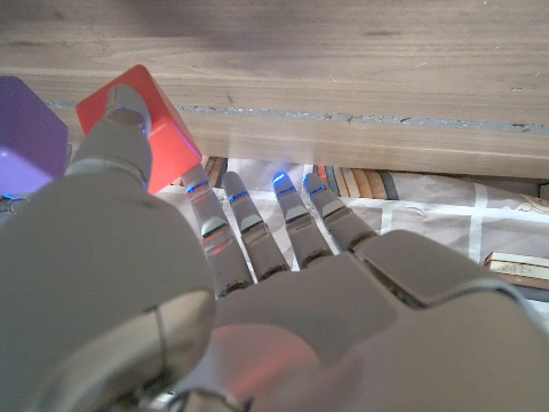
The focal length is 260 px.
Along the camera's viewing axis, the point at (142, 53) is 21.3 cm out.
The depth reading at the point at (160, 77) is 24.9 cm.
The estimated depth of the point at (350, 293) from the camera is 6.4 cm.
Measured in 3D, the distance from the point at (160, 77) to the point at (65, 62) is 8.7 cm.
